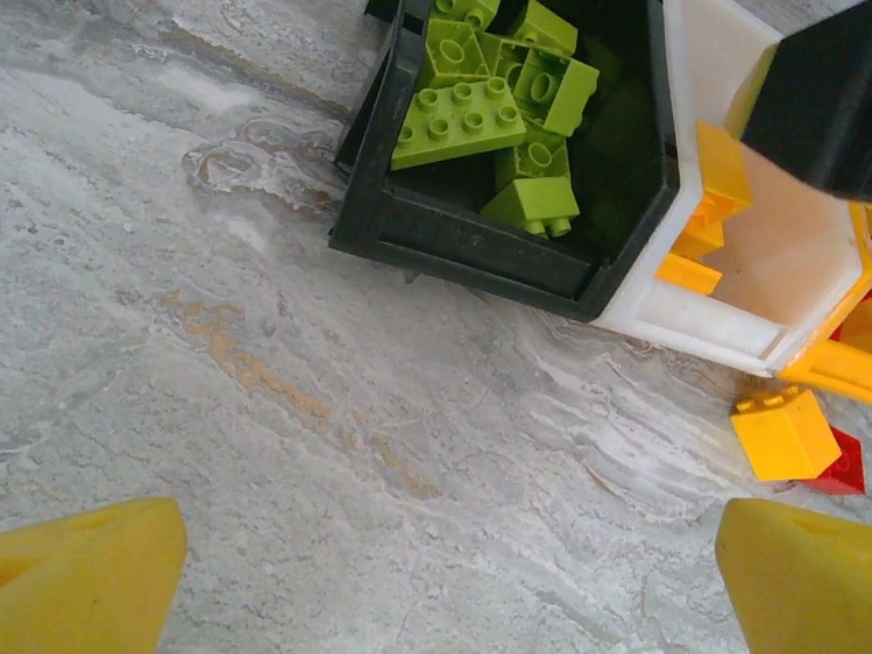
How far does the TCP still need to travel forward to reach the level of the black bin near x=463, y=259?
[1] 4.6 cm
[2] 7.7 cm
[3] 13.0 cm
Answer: 3
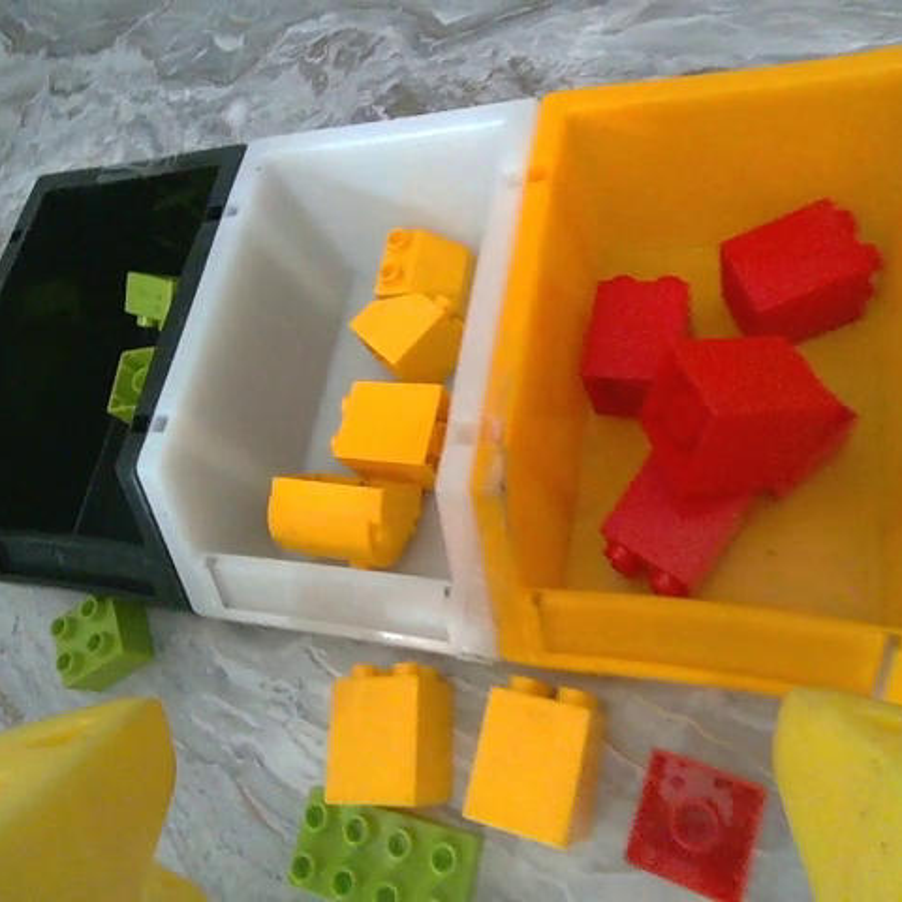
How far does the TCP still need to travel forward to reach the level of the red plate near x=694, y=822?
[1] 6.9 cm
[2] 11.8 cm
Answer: 1
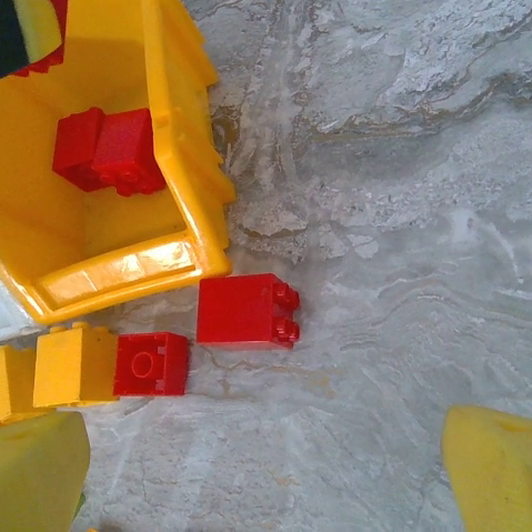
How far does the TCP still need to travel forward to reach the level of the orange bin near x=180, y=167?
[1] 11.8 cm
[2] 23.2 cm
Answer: 1
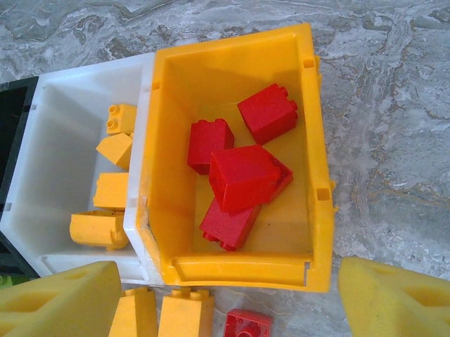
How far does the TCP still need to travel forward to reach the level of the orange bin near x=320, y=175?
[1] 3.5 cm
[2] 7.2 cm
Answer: 2
